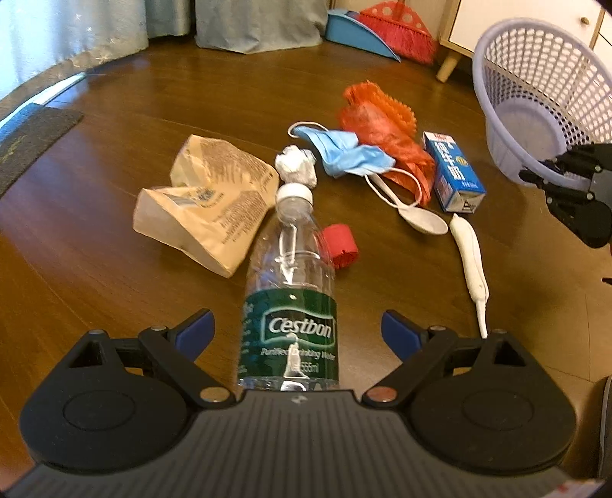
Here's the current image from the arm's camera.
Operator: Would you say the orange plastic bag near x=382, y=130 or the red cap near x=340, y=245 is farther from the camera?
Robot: It would be the orange plastic bag.
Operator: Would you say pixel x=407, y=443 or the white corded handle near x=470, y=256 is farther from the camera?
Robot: It would be the white corded handle near x=470, y=256.
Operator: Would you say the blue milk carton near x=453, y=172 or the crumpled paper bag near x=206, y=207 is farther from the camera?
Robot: It would be the blue milk carton.
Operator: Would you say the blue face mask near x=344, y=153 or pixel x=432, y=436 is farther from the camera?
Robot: It would be the blue face mask near x=344, y=153.
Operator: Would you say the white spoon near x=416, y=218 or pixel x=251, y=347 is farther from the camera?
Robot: It would be the white spoon near x=416, y=218.
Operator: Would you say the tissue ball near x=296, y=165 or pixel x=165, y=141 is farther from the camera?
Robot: It would be pixel x=165, y=141.
